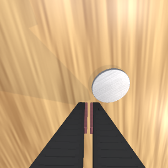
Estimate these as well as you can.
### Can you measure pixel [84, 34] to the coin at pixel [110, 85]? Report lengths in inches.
1.5 in

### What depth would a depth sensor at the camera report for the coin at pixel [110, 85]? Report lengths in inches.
4.2 in

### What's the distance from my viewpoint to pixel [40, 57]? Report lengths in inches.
3.6 in

